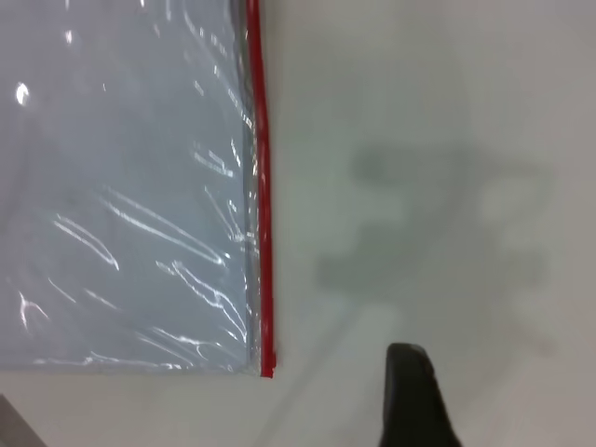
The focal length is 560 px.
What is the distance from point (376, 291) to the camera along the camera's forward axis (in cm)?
42.0

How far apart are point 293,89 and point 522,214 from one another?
0.187 m

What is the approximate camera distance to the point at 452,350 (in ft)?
1.380

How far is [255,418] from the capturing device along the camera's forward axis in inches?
17.11

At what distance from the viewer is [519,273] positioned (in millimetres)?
412

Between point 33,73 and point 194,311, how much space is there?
0.698 feet

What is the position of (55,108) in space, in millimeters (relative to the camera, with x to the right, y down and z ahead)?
(-176, -89, 423)

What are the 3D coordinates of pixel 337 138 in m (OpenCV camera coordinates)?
(0.032, -0.065, 0.411)

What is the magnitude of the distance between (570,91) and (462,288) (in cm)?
15.6

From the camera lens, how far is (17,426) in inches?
17.62

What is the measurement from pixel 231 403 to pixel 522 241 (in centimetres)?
24.7

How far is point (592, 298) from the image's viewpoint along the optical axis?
41.1 centimetres

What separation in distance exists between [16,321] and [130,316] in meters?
0.090

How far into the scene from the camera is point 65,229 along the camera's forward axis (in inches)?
16.96

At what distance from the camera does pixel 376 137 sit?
0.409 meters

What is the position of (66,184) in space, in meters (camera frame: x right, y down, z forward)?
(-0.170, -0.033, 0.428)

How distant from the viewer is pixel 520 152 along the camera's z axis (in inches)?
15.91

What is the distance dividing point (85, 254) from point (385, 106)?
0.249 m
